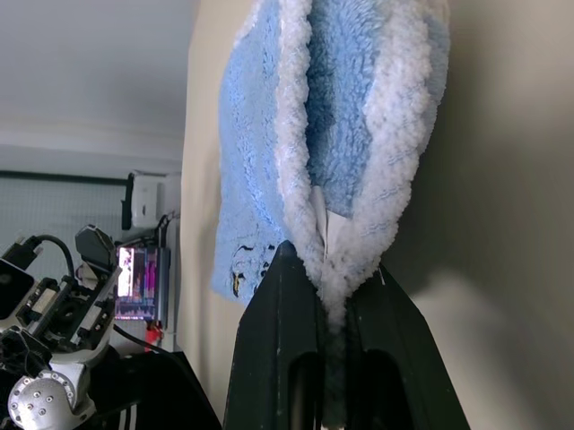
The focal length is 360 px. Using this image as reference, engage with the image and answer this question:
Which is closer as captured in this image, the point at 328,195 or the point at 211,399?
the point at 328,195

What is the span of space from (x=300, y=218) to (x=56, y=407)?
36.8 centimetres

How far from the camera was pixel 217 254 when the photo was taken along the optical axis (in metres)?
0.183

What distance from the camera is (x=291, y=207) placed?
0.241ft

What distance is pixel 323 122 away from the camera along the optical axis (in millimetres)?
79

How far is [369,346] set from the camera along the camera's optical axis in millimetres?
59

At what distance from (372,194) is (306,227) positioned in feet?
0.048

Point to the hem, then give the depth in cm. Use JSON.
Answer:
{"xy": [334, 270], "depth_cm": 6.7}

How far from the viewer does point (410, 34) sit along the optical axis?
6.7cm

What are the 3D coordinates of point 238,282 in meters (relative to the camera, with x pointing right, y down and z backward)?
(-0.019, 0.029, -0.149)

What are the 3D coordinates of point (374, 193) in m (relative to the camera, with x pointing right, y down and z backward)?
(0.017, -0.004, -0.066)

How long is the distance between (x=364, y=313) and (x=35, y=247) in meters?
0.246

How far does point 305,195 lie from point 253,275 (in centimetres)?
6.8

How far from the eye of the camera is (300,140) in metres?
0.076

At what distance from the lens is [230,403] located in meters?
0.056

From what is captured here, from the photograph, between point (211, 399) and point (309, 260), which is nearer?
point (309, 260)

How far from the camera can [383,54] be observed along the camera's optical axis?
0.068 metres

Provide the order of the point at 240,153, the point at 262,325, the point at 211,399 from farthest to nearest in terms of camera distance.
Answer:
1. the point at 211,399
2. the point at 240,153
3. the point at 262,325
